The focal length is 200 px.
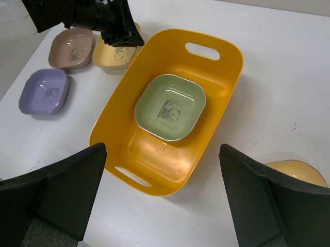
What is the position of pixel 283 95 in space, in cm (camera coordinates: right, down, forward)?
(24.7, -5.8, 43.4)

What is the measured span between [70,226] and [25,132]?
0.598 m

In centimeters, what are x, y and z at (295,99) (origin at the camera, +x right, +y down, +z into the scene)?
(26.7, -4.8, 42.6)

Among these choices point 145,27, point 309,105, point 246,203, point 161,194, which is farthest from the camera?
point 145,27

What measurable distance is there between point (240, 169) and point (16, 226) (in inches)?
3.71

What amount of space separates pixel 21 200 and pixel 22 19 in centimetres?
33.0

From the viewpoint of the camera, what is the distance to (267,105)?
435 mm

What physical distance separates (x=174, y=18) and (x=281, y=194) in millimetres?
608

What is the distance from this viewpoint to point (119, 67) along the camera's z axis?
1.824ft

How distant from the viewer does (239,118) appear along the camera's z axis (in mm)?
441

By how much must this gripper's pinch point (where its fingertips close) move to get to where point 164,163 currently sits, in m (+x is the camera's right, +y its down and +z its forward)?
(-0.006, 0.072, 0.295)

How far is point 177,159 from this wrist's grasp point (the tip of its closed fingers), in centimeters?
29.8

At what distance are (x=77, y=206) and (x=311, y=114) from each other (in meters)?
0.459

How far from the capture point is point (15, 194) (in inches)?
2.47

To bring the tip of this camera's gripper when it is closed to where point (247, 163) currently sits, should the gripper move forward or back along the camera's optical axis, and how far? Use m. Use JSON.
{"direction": "back", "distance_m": 0.049}

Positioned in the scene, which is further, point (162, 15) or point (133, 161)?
point (162, 15)

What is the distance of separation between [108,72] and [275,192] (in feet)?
1.863

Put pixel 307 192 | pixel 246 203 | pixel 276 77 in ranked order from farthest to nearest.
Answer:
pixel 276 77, pixel 246 203, pixel 307 192

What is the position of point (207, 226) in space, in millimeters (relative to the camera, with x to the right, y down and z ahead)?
(72, 201, 386)

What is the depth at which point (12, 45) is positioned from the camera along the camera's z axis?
62.1 cm

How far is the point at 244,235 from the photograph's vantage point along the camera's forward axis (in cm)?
9.9

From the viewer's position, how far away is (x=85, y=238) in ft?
1.419

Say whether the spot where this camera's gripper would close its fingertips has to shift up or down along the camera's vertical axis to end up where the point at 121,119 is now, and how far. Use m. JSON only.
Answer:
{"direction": "up", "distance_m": 0.024}

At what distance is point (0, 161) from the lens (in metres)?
0.559

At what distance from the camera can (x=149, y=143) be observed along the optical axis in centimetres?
46.8

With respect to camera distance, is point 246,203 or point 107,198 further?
point 107,198

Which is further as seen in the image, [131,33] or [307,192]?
[131,33]
